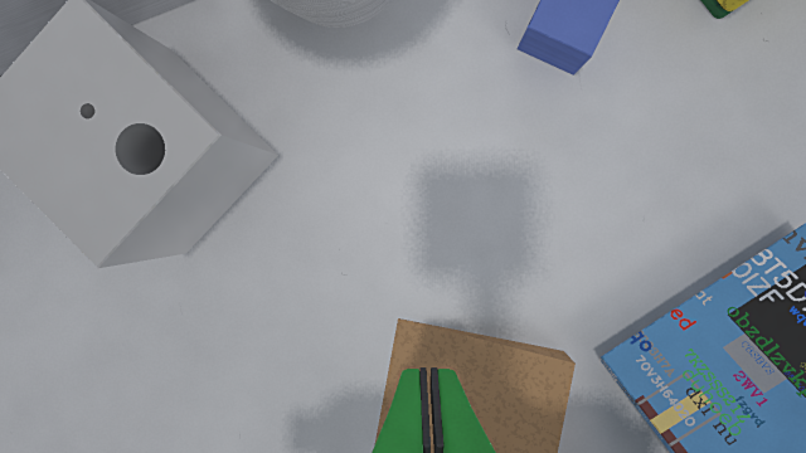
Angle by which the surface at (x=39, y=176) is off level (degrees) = 0
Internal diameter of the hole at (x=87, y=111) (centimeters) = 0.5
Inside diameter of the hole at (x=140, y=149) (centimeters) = 1.5
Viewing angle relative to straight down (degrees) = 4
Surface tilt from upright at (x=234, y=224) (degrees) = 90
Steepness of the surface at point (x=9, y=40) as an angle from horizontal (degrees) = 90
